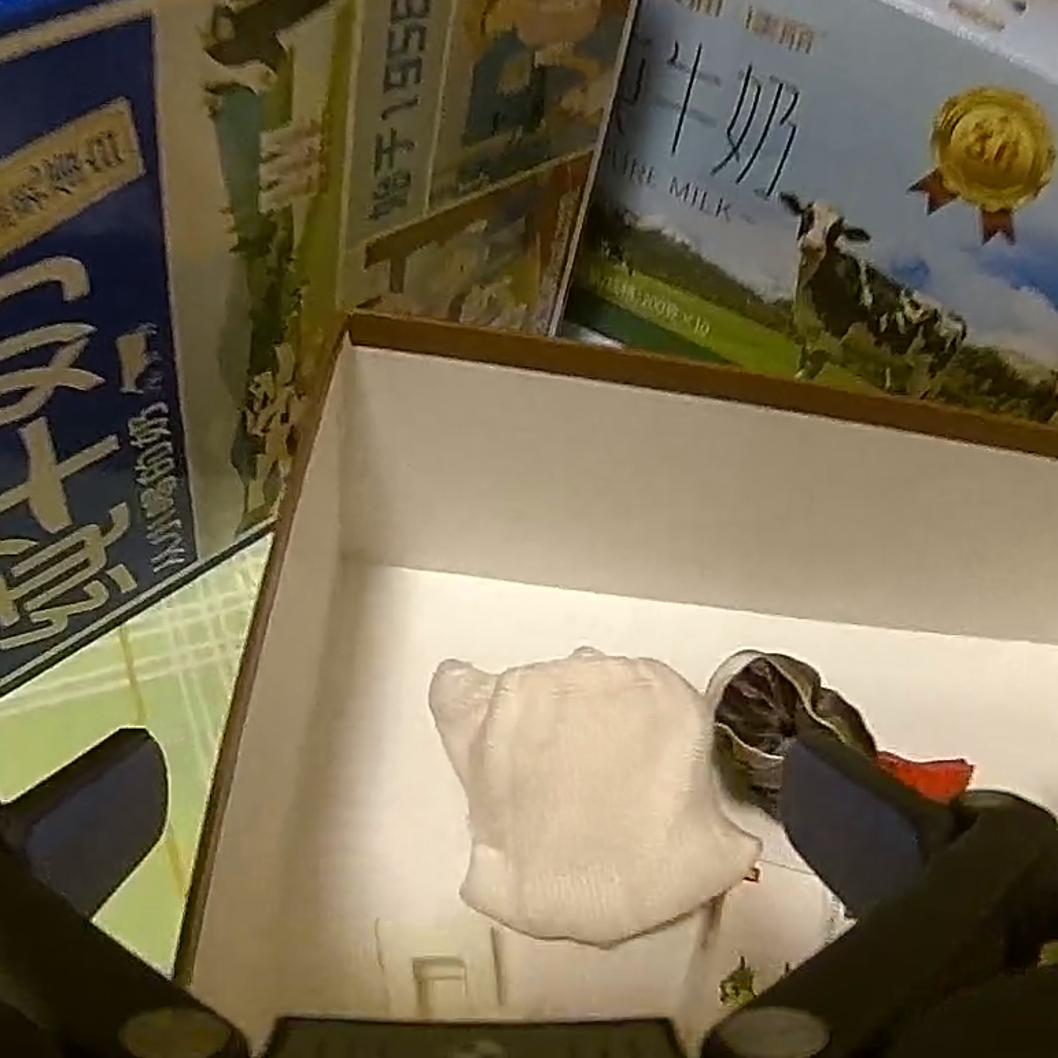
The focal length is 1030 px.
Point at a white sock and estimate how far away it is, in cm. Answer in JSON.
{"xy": [581, 759], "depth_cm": 27.1}
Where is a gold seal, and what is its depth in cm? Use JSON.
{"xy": [992, 139], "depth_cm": 31.4}
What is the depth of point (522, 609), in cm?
36.6
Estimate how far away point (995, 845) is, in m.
0.084
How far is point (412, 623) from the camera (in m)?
0.358
